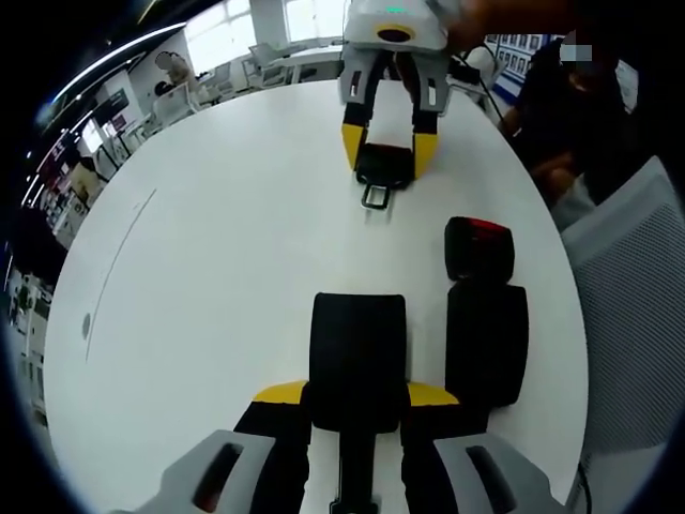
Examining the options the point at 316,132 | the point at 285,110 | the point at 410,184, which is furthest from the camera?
the point at 285,110

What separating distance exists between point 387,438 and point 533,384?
115 mm

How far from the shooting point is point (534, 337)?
13.1 centimetres

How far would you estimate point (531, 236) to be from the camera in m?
0.174

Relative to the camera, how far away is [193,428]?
0.350 feet

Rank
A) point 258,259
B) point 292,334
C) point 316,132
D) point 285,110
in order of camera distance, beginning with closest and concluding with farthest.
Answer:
point 292,334 < point 258,259 < point 316,132 < point 285,110

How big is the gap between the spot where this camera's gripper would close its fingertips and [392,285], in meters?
0.069

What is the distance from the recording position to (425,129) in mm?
173

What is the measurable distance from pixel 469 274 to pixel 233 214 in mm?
210

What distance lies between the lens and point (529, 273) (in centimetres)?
15.6

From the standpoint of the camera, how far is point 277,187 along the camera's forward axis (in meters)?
0.208

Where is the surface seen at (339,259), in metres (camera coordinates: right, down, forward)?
(-0.010, -0.010, 0.166)

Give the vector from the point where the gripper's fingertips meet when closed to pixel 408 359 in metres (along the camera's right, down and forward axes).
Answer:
(0.031, -0.005, 0.017)

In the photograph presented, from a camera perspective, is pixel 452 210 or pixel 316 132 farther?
pixel 316 132

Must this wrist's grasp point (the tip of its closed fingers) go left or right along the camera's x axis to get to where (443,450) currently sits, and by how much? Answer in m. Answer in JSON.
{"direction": "right", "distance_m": 0.023}

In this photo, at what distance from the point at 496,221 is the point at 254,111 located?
0.458 metres

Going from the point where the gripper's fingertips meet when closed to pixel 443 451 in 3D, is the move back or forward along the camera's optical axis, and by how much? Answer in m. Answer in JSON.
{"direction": "back", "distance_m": 0.068}

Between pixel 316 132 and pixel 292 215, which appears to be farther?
pixel 316 132

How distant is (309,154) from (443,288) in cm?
20.3

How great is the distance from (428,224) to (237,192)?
19.5 cm

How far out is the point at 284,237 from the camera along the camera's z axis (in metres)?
0.178

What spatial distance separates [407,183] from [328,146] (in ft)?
0.369

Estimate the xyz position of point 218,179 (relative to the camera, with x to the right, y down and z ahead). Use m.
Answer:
(-0.165, -0.116, 0.226)

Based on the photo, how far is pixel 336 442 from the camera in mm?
109

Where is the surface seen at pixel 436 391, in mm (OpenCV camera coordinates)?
(37, 53, 87)

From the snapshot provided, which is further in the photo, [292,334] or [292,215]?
[292,215]

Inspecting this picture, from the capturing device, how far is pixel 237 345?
0.138m
